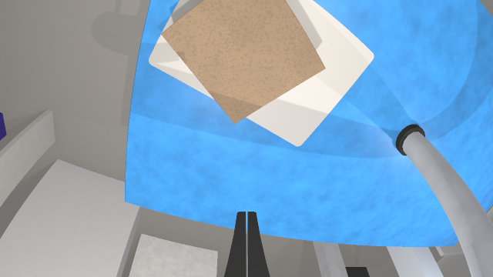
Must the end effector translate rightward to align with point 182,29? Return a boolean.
False
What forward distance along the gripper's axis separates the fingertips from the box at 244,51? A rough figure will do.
About 0.29 m
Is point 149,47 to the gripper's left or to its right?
Left
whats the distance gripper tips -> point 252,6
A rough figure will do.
About 0.31 m
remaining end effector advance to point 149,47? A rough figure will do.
About 0.38 m
